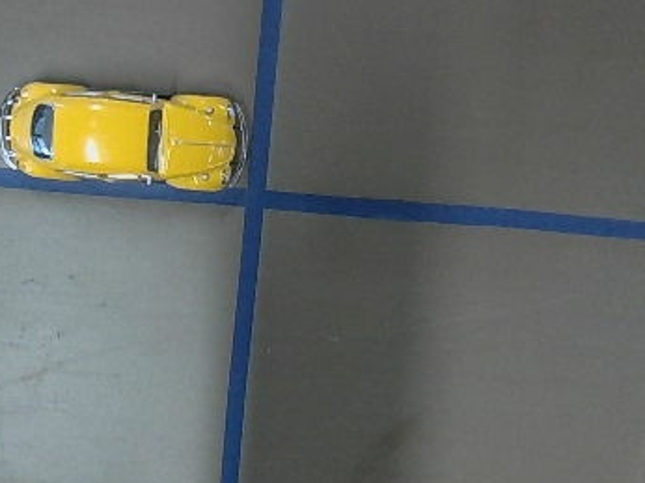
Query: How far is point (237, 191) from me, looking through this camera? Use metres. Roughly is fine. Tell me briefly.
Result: Depth: 0.47 m.
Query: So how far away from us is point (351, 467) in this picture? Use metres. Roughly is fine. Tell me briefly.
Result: 0.50 m, roughly.
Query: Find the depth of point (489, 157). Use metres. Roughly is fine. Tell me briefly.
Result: 0.48 m or so.
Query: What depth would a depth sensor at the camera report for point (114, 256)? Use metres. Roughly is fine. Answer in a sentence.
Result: It's roughly 0.47 m from the lens.
